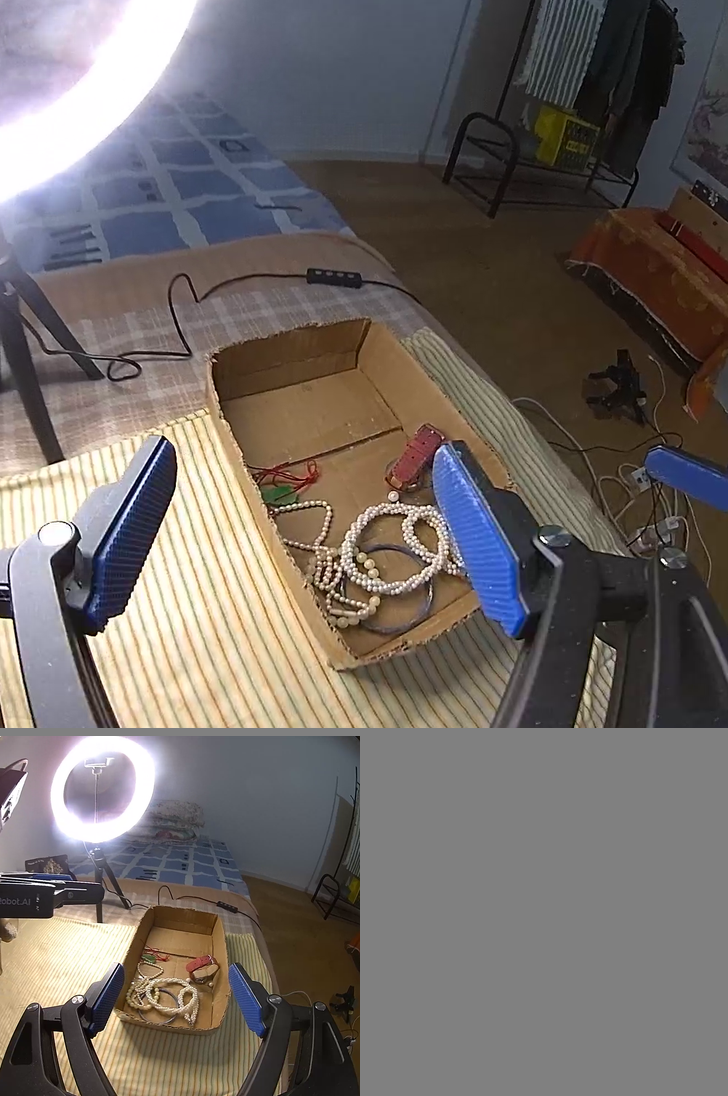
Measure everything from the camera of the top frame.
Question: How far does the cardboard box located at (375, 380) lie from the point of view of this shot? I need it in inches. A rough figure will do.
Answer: Measured from the camera, the cardboard box located at (375, 380) is 17 in away.

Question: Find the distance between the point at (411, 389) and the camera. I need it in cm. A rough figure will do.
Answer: Relative to the camera, the point at (411, 389) sits at a depth of 40 cm.

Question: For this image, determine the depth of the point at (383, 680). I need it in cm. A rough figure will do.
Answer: From where the picture was taken, the point at (383, 680) is about 26 cm away.

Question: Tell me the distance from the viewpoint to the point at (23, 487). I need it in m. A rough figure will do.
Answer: Looking through the camera, the point at (23, 487) is about 0.26 m away.

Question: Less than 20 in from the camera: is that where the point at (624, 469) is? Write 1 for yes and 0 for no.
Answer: 0

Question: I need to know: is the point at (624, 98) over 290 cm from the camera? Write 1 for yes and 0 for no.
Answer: 0

